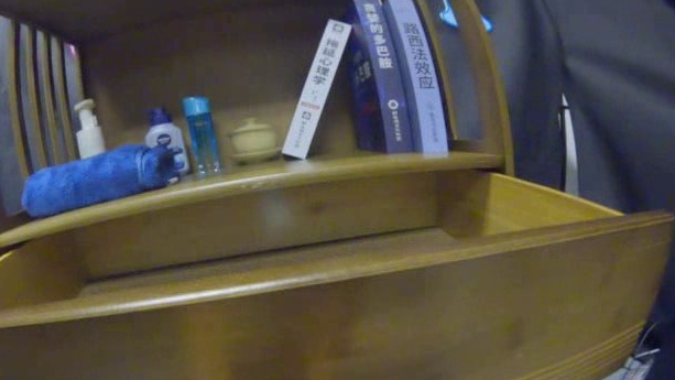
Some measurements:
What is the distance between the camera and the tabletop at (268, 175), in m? around 0.304 m
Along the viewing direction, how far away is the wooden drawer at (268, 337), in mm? around 112 mm
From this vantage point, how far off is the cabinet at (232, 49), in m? around 0.599 m
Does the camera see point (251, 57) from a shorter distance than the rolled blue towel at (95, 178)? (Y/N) N
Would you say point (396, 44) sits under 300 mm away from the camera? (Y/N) N
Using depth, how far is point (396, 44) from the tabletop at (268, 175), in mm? around 282 mm
